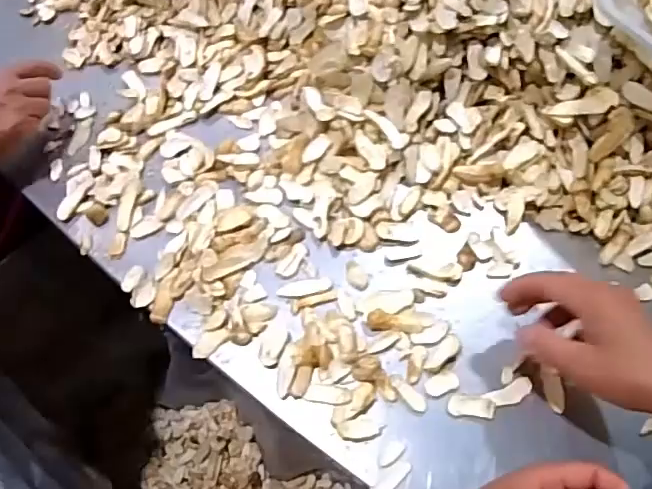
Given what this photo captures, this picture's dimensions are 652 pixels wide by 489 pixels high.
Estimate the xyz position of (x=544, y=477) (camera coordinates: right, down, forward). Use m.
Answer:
(0.140, 0.147, 0.354)

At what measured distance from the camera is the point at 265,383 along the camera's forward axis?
1.467 feet

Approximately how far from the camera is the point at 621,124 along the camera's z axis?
1.538 feet

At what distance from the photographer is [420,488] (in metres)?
0.419

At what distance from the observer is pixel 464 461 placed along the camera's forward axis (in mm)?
422

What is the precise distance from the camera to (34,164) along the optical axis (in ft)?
1.804

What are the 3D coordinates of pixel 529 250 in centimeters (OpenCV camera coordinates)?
(16.9, 0.3, 49.2)

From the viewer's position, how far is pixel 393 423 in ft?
1.454

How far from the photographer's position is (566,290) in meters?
0.372

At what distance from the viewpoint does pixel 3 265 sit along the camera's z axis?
0.619 meters

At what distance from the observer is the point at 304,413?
1.446ft

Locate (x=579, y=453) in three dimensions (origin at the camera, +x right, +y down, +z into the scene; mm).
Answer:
(193, 156, 417)
